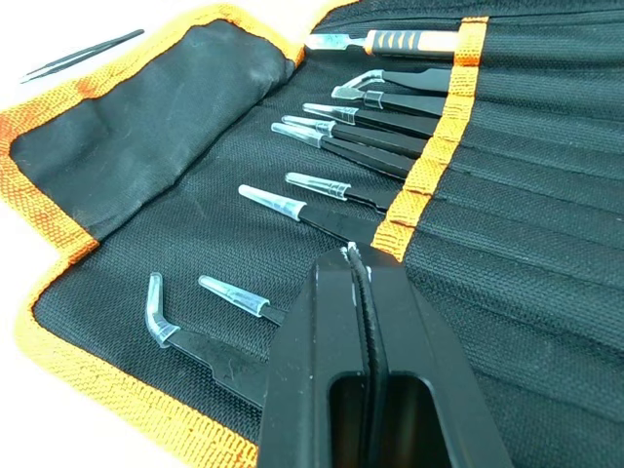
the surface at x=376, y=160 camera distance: 0.137 m.
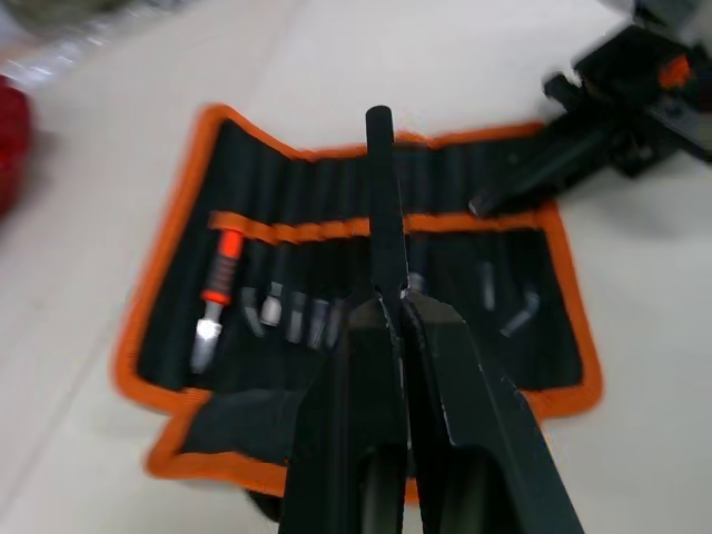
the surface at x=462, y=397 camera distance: 0.062 m.
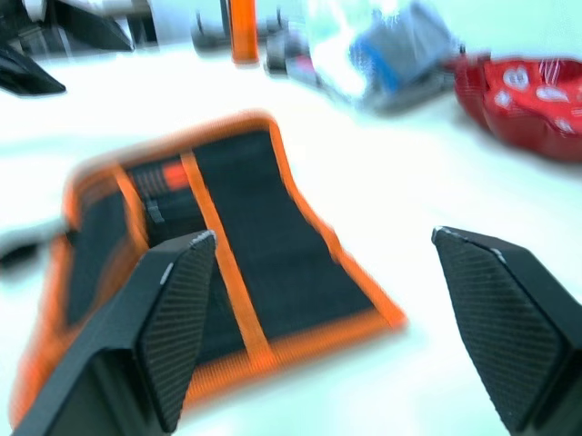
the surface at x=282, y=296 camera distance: 0.177 m.
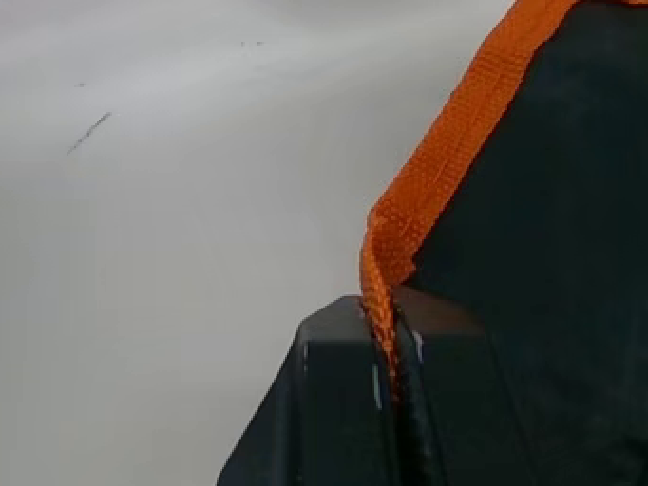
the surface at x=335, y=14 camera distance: 0.188 m.
